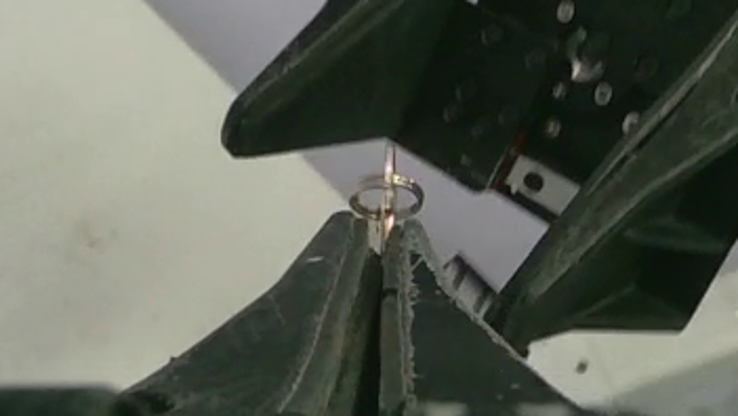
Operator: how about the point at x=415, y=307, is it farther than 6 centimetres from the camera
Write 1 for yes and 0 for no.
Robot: 1
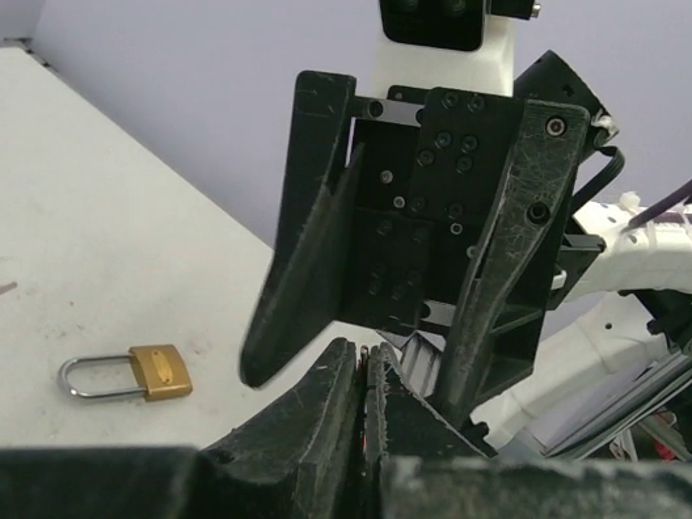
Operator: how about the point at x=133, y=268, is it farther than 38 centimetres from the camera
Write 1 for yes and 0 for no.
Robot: 1
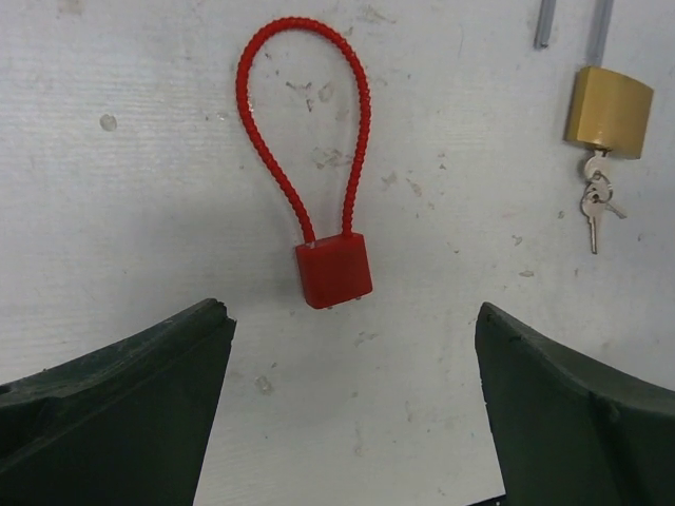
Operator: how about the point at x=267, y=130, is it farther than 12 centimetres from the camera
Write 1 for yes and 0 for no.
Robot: 1
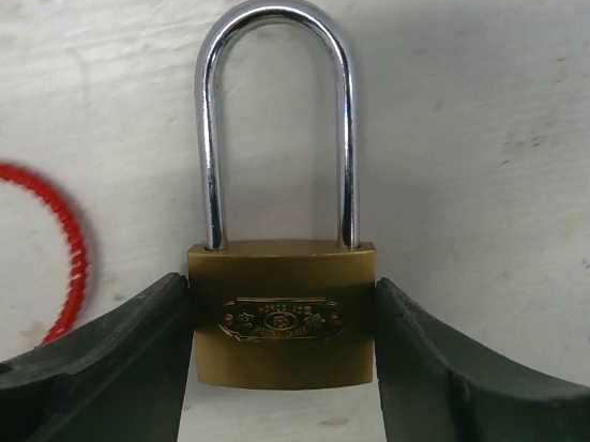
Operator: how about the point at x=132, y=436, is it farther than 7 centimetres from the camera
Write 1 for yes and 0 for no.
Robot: 1
